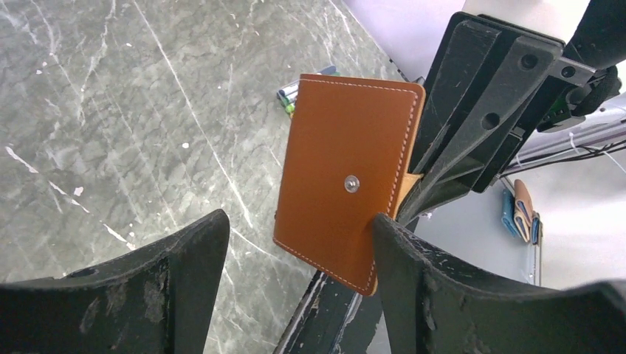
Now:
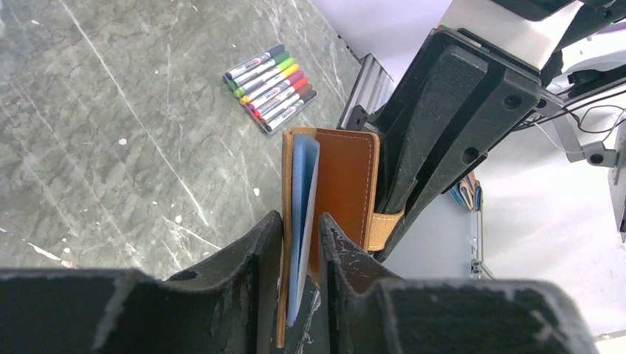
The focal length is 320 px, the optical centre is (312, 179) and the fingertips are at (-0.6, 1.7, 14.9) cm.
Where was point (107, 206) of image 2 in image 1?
[167, 200]
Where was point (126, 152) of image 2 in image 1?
[187, 154]
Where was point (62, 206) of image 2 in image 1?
[132, 196]
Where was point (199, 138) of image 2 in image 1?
[251, 147]
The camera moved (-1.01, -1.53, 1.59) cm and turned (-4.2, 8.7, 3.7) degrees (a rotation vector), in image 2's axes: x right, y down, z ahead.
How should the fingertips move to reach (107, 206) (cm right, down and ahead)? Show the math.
Match in image 1: (167, 200)
Lens distortion: small
Without the rotation = (167, 200) rotated by (4.2, -8.7, -3.7) degrees = (105, 189)
Disparity in y = 189 - 206 = -17 px
Pixels from centre = 189 - 179 = 10 px
Depth = (focal length * move down - pixels from centre * move ahead) / disparity = (320 * (-1.53) - 10 * 1.59) / (-17) = (-489.6 - 15.9) / (-17) = -505.5 / (-17) = 29.7 cm
Right of the camera ≈ -19.2 cm
Down from the camera ≈ 2.6 cm
From the fingertips = (right, down, depth) - fingertips = (-19.2, 2.6, 29.7) - (-0.6, 1.7, 14.9) = (-18.6, 0.9, 14.8) cm
If I closed now, would that point be between the fingertips? no
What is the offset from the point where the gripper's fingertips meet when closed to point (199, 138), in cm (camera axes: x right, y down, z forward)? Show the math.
Match in image 1: (251, 147)
Lens distortion: small
Without the rotation = (251, 147) rotated by (4.2, -8.7, -3.7) degrees = (195, 127)
Disparity in y = 127 - 138 = -11 px
Pixels from centre = 127 - 179 = -52 px
Depth = (focal length * move down - pixels from centre * move ahead) / disparity = (320 * (-1.53) - (-52) * 1.59) / (-11) = (-489.6 - (-82.68)) / (-11) = -406.92 / (-11) = 37.0 cm
Right of the camera = (x - centre x) * depth / focal length = (199 - 312) * 37.0 / 320 = -13.1 cm
Down from the camera = (y - centre y) * depth / focal length = (138 - 179) * 37.0 / 320 = -4.7 cm
From the fingertips = (right, down, depth) - fingertips = (-13.1, -4.7, 37.0) - (-0.6, 1.7, 14.9) = (-12.5, -6.4, 22.1) cm
If I closed now, would that point be between the fingertips? no
